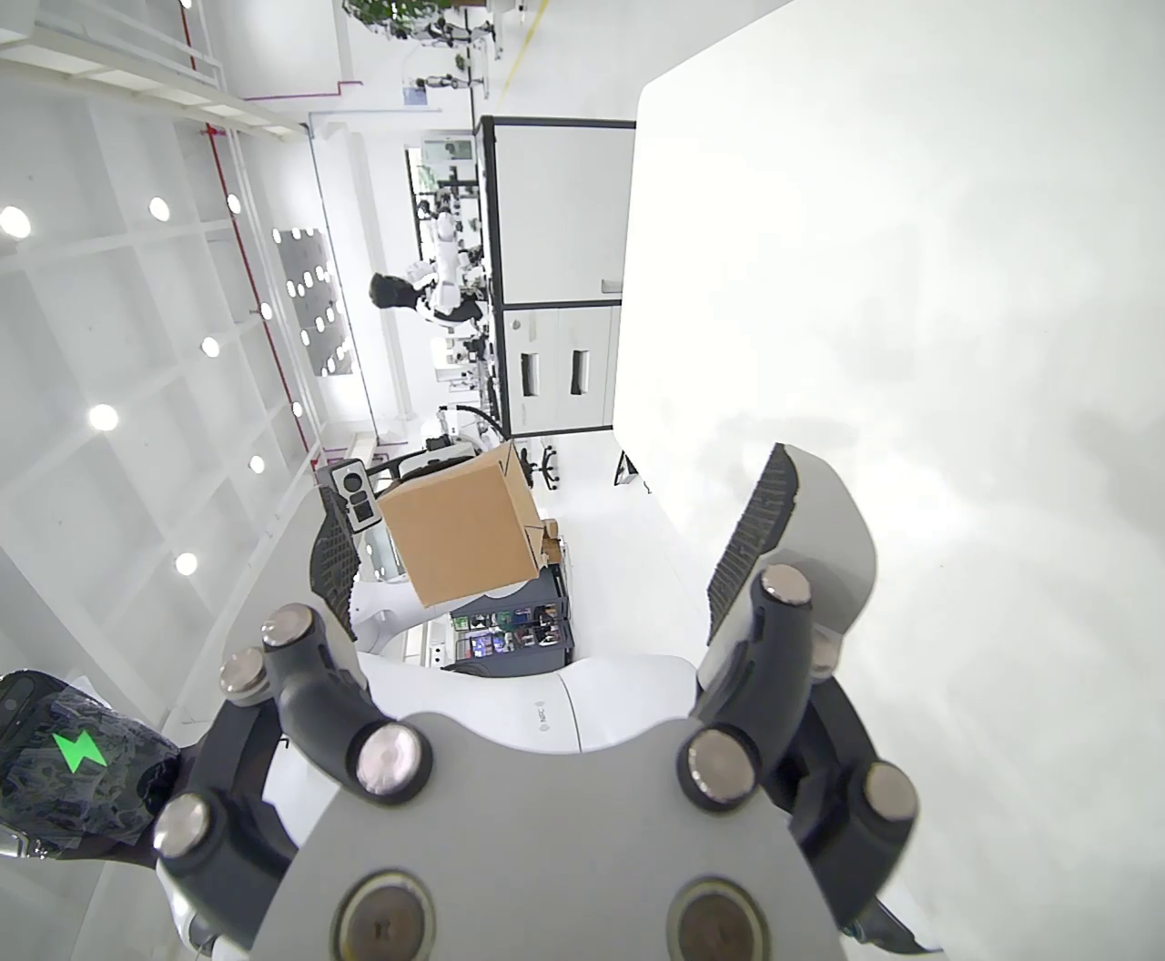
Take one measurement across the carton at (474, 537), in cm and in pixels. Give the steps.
True span ≈ 8.4 cm
Endpoints: (448, 468), (494, 589)
Apparent span = √((494 − 448)² + (589 − 468)²) = 129 px
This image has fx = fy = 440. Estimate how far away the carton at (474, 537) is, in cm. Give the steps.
Distance from the camera = focal length × true span ÷ apparent span = 440 × 8.4 ÷ 129 = 28.7 cm
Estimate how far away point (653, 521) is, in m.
2.83
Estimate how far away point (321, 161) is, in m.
5.66
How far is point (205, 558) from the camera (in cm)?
468.4
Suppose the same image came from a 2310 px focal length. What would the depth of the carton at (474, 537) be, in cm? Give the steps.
Distance from the camera = focal length × true span ÷ apparent span = 2310 × 8.4 ÷ 129 = 150.4 cm
